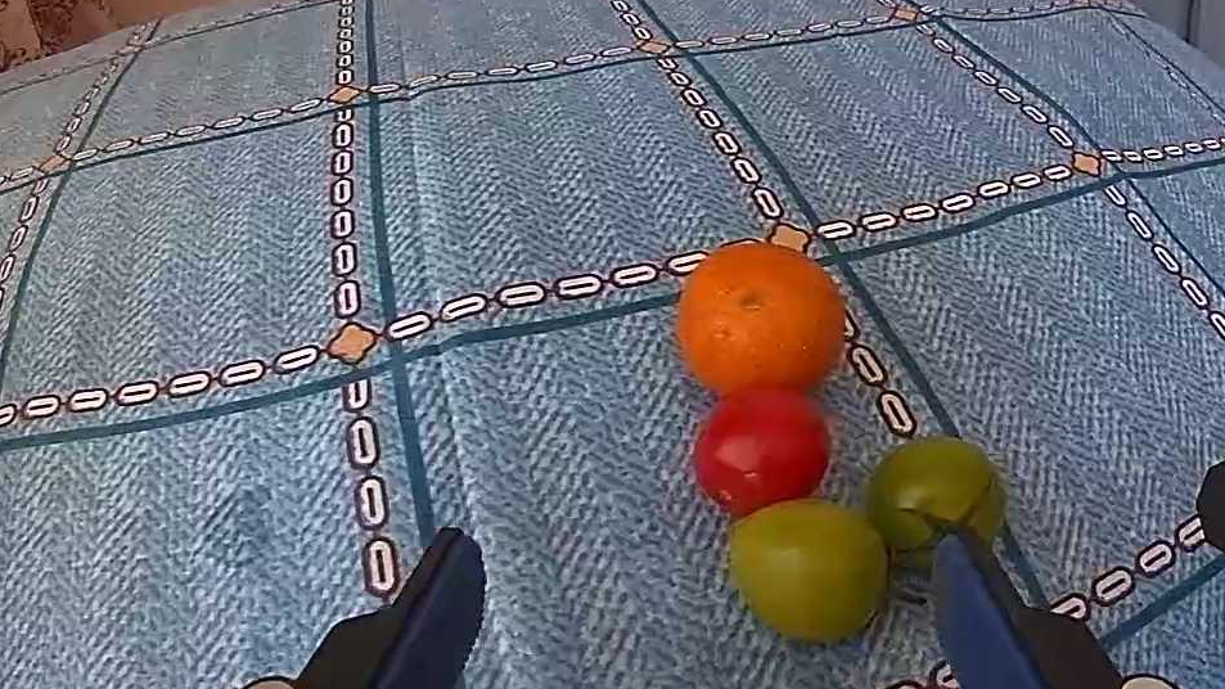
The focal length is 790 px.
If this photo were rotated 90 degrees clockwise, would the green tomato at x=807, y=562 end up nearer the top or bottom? bottom
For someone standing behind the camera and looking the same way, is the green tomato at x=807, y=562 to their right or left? right
